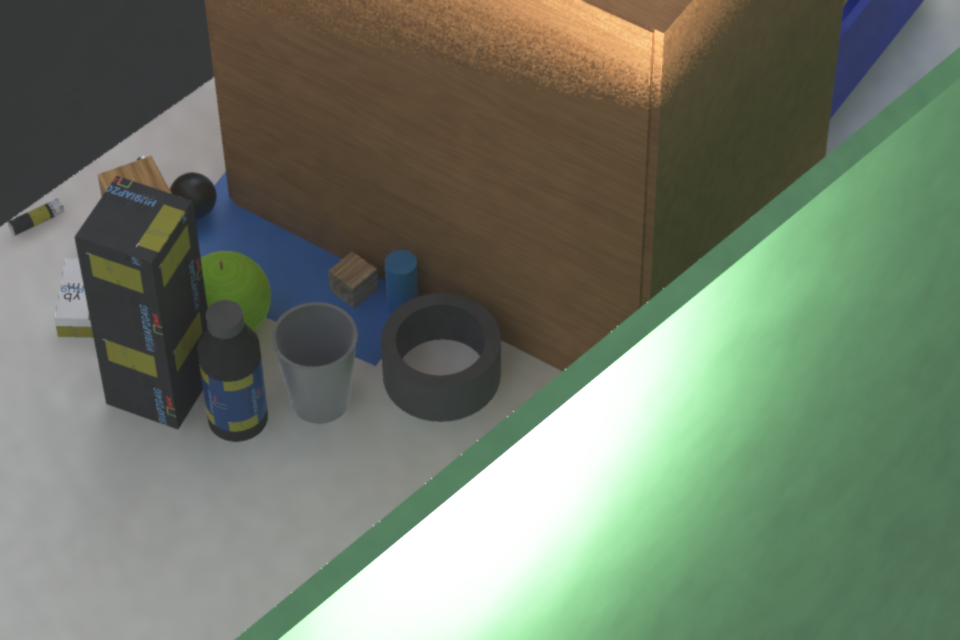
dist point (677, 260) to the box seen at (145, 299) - 1.4 feet
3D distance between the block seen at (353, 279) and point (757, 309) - 1.7 feet
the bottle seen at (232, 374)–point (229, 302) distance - 0.2 feet
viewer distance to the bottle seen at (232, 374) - 7.7 feet
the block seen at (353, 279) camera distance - 8.2 feet
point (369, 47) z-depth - 7.6 feet
